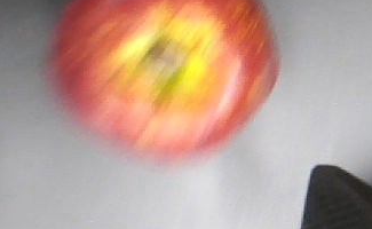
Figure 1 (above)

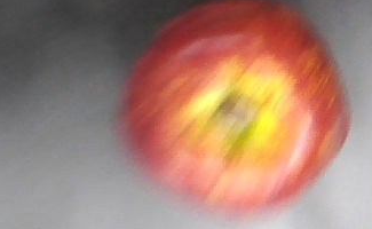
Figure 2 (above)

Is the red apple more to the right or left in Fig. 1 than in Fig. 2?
Left
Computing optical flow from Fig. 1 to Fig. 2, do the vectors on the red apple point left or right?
Right
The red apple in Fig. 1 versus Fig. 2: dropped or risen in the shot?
Risen
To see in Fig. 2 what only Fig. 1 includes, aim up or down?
Down
